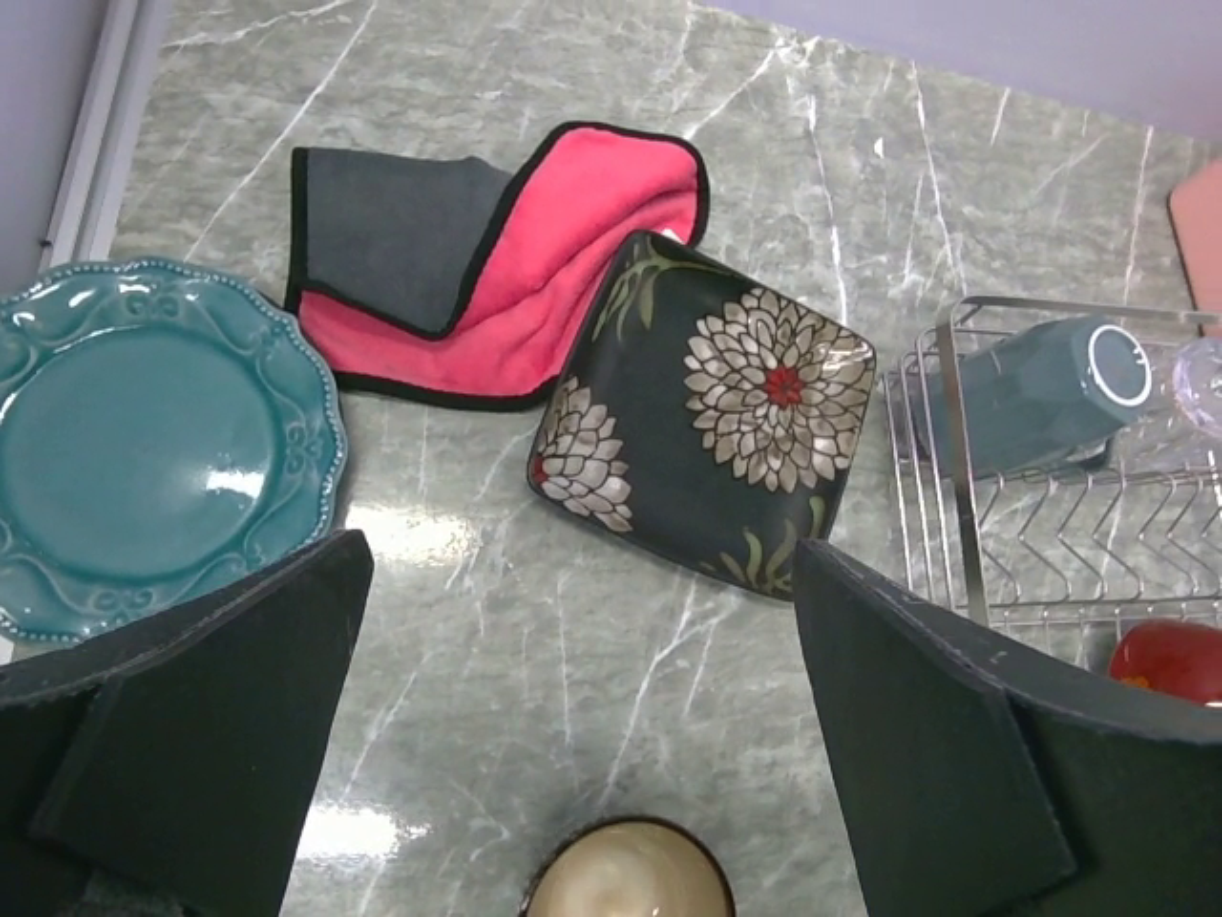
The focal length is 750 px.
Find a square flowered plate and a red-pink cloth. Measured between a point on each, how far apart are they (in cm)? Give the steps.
Square flowered plate: at (701, 425), depth ~ 48.3 cm
Red-pink cloth: at (600, 182), depth ~ 48.0 cm
Gap in the image plane ~ 16.9 cm
Depth gap = 48.3 - 48.0 = 0.3 cm
Straight-line distance = sqrt(gap in the image plane**2 + depth gap**2) = sqrt(16.9**2 + 0.3**2) = 16.9 cm
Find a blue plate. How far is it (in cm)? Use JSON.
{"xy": [176, 447], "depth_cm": 39.7}
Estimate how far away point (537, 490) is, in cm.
42.4
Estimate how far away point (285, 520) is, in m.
0.393
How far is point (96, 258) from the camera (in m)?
0.426
